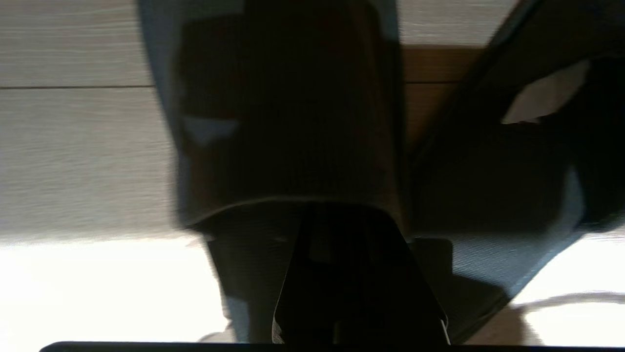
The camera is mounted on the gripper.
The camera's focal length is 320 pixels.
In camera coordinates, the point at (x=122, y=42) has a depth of 14.1 cm.
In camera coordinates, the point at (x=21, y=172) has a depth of 15.2 cm.
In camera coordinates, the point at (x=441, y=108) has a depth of 14.8 cm.
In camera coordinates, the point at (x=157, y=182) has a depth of 15.3 cm.
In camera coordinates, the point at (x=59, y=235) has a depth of 15.8 cm.
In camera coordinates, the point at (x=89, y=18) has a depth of 13.9 cm.
